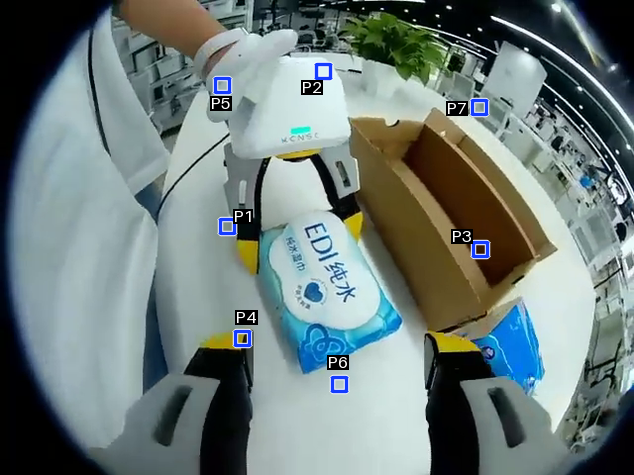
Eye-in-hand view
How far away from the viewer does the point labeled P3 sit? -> Approximately 25.7 cm.
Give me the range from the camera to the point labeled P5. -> 6.5 cm from the camera.
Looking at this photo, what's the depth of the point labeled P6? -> The point labeled P6 sits about 16.9 cm away.
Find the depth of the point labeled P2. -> The camera is 8.5 cm from the point labeled P2.
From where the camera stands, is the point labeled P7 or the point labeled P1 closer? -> The closer one is the point labeled P1.
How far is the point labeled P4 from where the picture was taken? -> Maybe 9.0 cm.
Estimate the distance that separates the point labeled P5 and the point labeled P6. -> Best guess: 24.2 cm.
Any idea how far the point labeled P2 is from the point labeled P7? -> About 304.4 cm.
